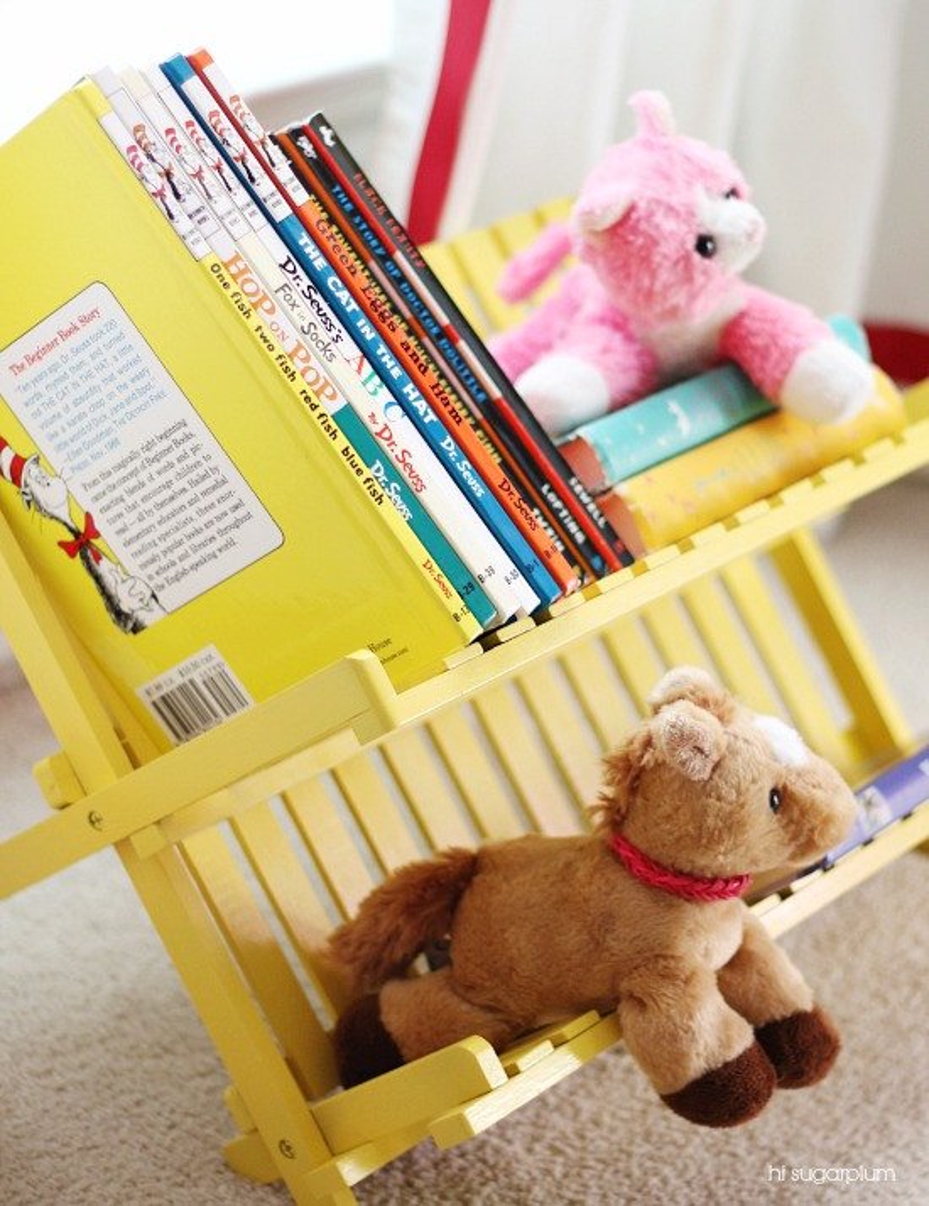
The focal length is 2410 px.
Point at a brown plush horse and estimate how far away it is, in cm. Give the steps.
Position in the image: (624, 916)
Edges: (335, 1037), (847, 830)
Span in the image = √((847 - 335)² + (1037 - 830)²) = 552 px
True span ≈ 20.3 cm
Depth = focal length · true span / span in the image = 2410 · 20.3 / 552 = 88.6 cm
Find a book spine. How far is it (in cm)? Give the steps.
Position in the image: (360, 335)
Edges: (173, 61), (537, 603)
Span in the image = √((537 - 173)² + (603 - 61)²) = 653 px
True span ≈ 22.7 cm
Depth = focal length · true span / span in the image = 2410 · 22.7 / 653 = 83.8 cm
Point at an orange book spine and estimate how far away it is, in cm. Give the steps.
Position in the image: (391, 335)
Edges: (198, 51), (573, 588)
Span in the image = √((573 - 198)² + (588 - 51)²) = 655 px
True span ≈ 23.2 cm
Depth = focal length · true span / span in the image = 2410 · 23.2 / 655 = 85.4 cm
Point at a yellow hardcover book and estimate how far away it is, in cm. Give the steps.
Position in the image: (740, 472)
Edges: (612, 522), (902, 404)
Span in the image = √((902 - 612)² + (522 - 404)²) = 313 px
True span ≈ 12.4 cm
Depth = focal length · true span / span in the image = 2410 · 12.4 / 313 = 95.5 cm
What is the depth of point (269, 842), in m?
0.990
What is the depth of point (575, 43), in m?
1.278
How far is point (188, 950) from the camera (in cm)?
89.2
